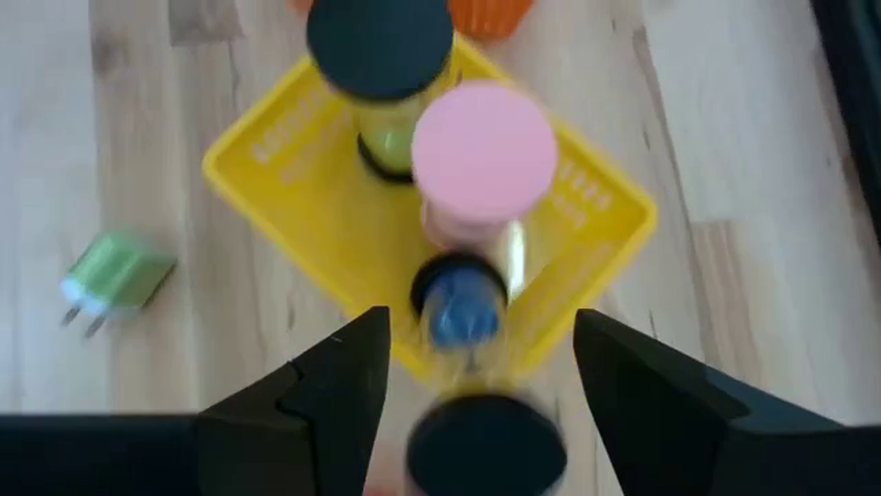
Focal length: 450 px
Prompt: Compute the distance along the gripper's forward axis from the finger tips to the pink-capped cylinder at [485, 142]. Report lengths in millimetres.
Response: 42

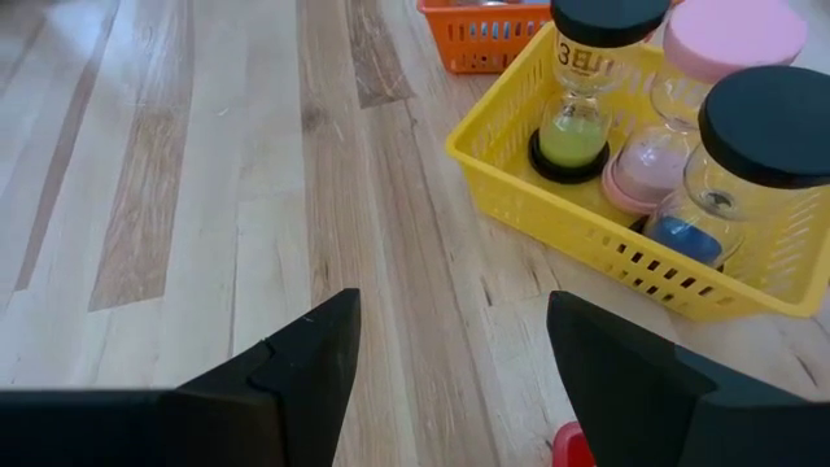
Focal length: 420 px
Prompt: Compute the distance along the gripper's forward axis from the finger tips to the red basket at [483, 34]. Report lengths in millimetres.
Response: 200

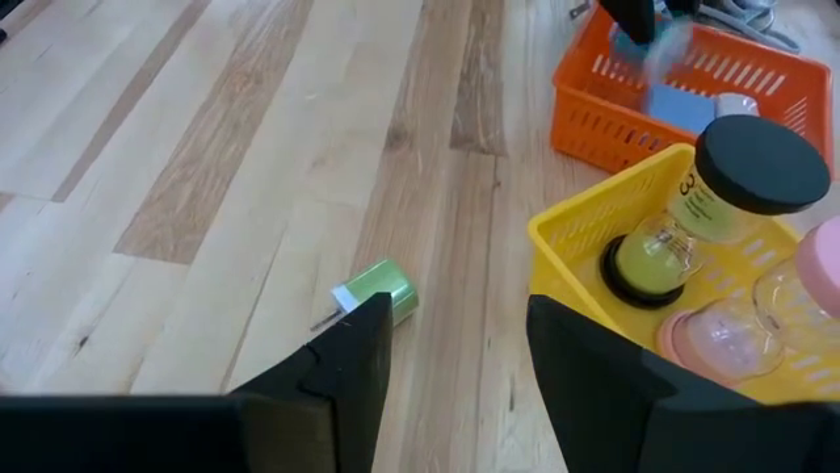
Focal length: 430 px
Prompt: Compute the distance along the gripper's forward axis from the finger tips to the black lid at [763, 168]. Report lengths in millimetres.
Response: 62

